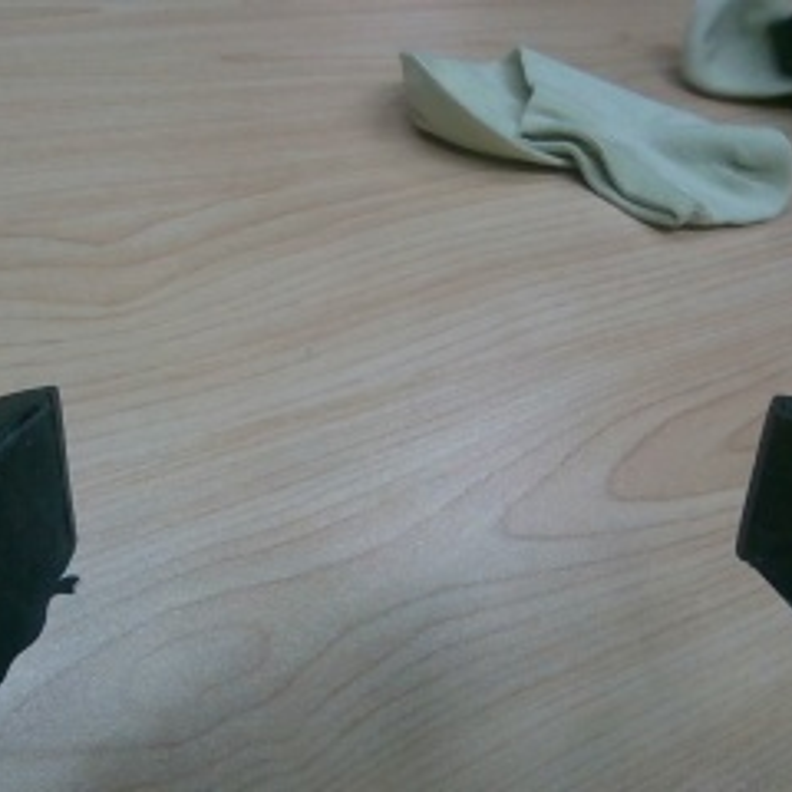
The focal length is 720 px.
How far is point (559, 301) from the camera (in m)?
0.205
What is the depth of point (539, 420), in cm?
17.2
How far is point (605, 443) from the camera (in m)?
0.170
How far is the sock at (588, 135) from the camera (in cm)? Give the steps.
Real size ≈ 14.2 cm
Edges: (407, 76), (783, 200)
Size in the image = √((783 - 407)² + (200 - 76)²) = 396 px
Distance = focal length · real size / size in the image = 720 · 14.2 / 396 = 25.8 cm
